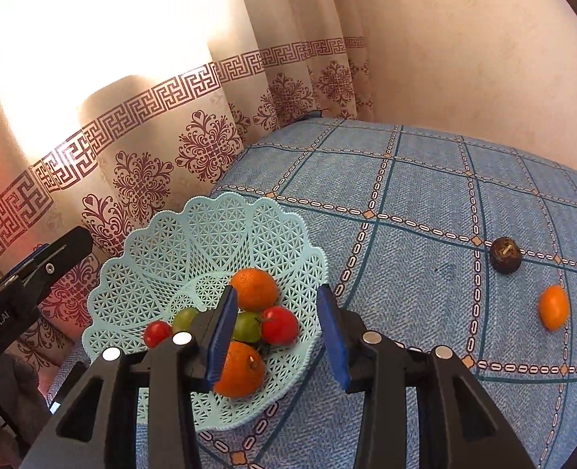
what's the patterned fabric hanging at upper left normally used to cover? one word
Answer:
Windows
hey which is further back, the blue checked cloth seen at column 419, row 173 or pixel column 347, row 421
Answer:
blue checked cloth seen at column 419, row 173
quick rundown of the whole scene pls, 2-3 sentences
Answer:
A dark two-fingered gripper is reaching toward a pale lattice basket holding red, green and orange round items. The basket sits on a blue cloth with a grid pattern, and two more small items lie on the cloth to the right. A beige curtain with dark red patterns hangs behind on the left.
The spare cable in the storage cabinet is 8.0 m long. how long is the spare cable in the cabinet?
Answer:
The spare cable is 8.0 m long.
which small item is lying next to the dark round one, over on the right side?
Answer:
A small orange oval item is next to it.
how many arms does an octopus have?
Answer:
An octopus has eight arms.
